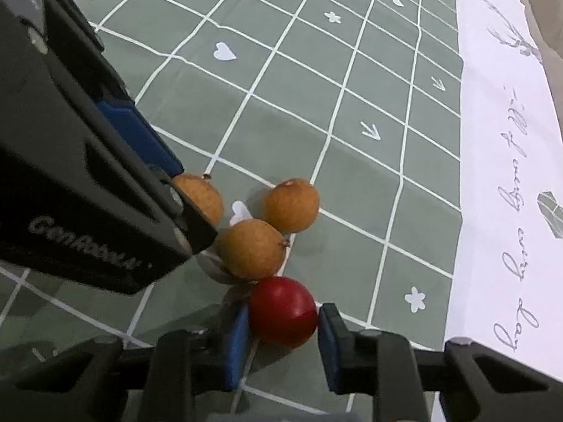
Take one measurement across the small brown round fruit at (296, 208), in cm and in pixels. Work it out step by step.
Physical size ≈ 2.3 cm
Opposite edges: (272, 189), (313, 223)
Apparent size = sqrt((313 - 272)^2 + (223 - 189)^2) = 53 px
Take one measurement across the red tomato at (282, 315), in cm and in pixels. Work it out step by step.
Physical size ≈ 2.4 cm
Opposite edges: (282, 276), (282, 346)
Apparent size = 346 - 276 = 70 px
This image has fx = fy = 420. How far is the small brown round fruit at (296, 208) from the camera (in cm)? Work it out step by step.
Distance from the camera = focal length * physical size / apparent size = 420 * 2.3 / 53 = 18.2 cm
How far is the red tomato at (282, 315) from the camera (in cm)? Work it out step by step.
Distance from the camera = focal length * physical size / apparent size = 420 * 2.4 / 70 = 14.4 cm
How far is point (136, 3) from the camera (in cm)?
22.1
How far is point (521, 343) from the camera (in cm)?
22.3
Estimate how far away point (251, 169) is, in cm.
20.0
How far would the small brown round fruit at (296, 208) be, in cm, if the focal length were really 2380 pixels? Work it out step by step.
Distance from the camera = focal length * physical size / apparent size = 2380 * 2.3 / 53 = 103.3 cm
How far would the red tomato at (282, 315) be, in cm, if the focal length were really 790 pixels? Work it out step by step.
Distance from the camera = focal length * physical size / apparent size = 790 * 2.4 / 70 = 27.1 cm
